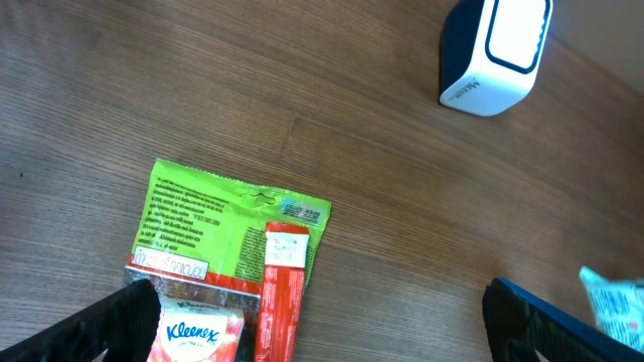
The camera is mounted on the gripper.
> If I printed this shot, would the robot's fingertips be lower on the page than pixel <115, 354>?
No.
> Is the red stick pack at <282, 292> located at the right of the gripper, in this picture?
No.
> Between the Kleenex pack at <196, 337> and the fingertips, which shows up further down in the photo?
The Kleenex pack at <196, 337>.
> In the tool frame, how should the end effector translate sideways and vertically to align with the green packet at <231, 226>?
6.6 centimetres left, 6.3 centimetres down.
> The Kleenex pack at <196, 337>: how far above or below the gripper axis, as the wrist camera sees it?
9.0 centimetres down.
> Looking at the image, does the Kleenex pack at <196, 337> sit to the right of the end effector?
No.
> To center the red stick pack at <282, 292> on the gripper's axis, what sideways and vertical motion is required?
2.8 centimetres left, 10.2 centimetres down.
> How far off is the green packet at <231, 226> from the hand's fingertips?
Around 15.9 centimetres.
